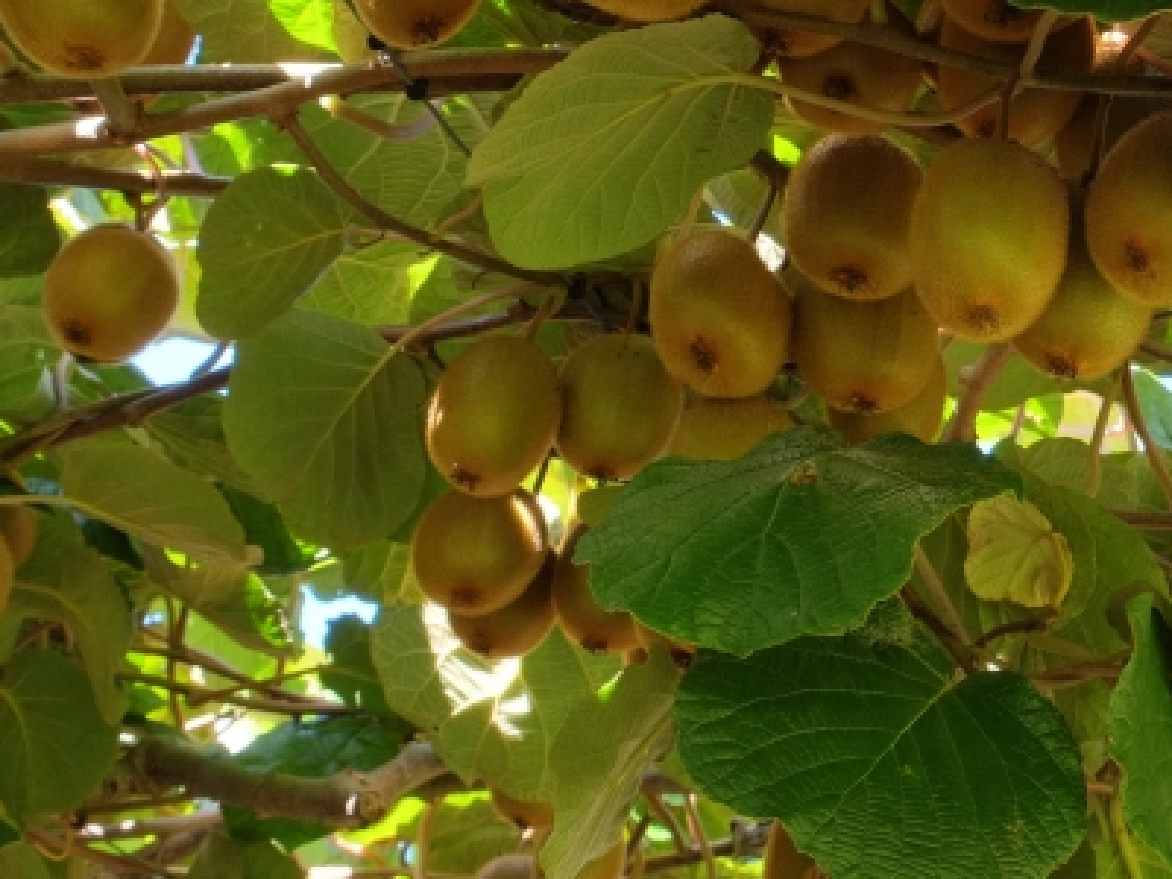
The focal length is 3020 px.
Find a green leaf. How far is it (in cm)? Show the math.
Position in the image: (777, 534)
Opposite edges: (590, 581), (1018, 481)
Span in pixels = √((1018 - 590)² + (581 - 481)²) = 440 px
Actual span ≈ 10.5 cm
Distance from the camera = focal length · actual span / span in pixels = 3020 · 10.5 / 440 = 72.1 cm
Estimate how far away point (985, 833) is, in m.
0.707
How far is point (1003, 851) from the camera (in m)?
0.703
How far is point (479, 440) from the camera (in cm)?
89.1
